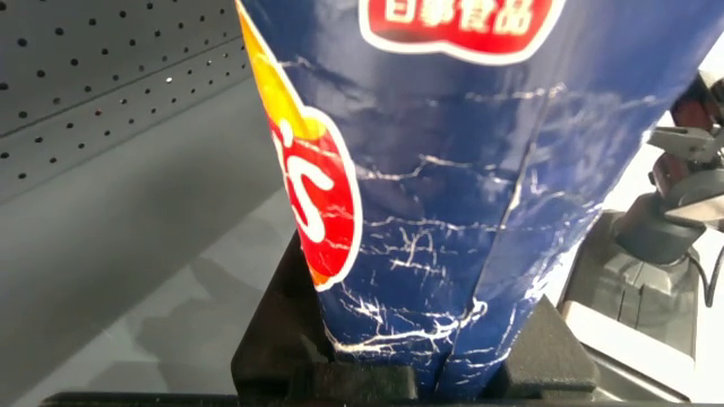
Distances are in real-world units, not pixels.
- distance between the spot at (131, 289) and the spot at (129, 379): 6.6 centimetres.
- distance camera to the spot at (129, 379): 24.4 centimetres.
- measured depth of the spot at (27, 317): 25.3 centimetres.
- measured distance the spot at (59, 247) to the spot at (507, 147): 35.5 centimetres.
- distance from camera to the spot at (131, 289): 28.0 centimetres.
